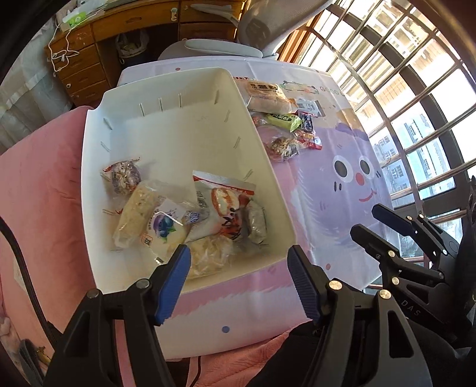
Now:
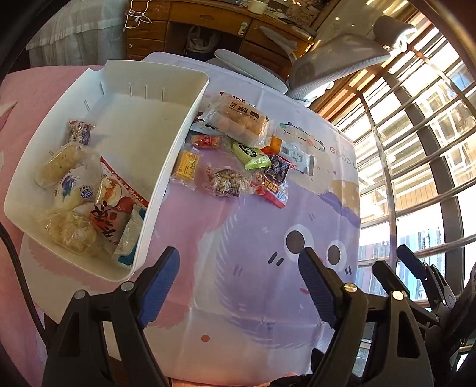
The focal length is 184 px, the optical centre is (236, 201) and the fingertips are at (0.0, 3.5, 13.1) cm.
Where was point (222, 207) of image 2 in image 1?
[289, 168]
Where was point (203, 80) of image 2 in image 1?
[223, 73]
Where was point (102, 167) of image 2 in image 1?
[203, 184]
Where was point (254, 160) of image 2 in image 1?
[292, 123]
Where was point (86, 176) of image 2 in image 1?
[178, 204]
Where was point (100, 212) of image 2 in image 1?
[231, 219]
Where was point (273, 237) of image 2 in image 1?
[328, 172]
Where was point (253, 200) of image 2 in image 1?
[305, 152]
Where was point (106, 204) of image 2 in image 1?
[233, 209]
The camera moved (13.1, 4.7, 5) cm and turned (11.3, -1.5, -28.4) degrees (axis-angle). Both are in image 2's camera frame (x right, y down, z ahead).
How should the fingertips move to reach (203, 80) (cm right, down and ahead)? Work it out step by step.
In image 1: (223, 73)
Lens distortion: too large to triangulate
Estimated depth ≈ 24.6 cm
Right of the camera ≈ -5.3 cm
Down from the camera ≈ -19.6 cm
Offset = (right, down, depth) - fingertips = (-5.3, -19.6, 24.6) - (0.0, 3.5, 13.1) = (-5.3, -23.1, 11.5) cm
Between the fingers? no
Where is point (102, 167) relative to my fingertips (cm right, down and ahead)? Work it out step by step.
In image 1: (203, 184)
Lens distortion: too large to triangulate
Estimated depth ≈ 17.3 cm
Right of the camera ≈ -15.9 cm
Down from the camera ≈ -4.1 cm
Offset = (right, down, depth) - fingertips = (-15.9, -4.1, 17.3) - (0.0, 3.5, 13.1) = (-15.9, -7.6, 4.2) cm
Between the fingers? no
